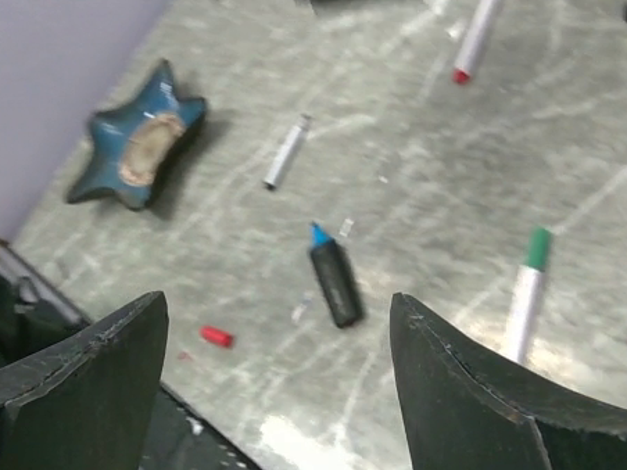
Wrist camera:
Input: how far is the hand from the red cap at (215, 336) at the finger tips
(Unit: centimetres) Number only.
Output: 35.3
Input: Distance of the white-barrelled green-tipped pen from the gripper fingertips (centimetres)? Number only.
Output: 27.8
